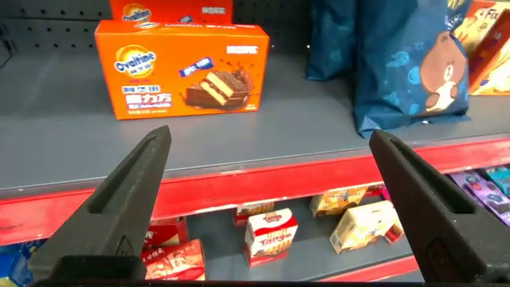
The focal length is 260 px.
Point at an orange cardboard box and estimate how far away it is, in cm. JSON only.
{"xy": [182, 68], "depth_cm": 29.0}
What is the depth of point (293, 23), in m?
0.51
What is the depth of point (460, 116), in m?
0.38
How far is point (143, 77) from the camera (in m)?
0.29
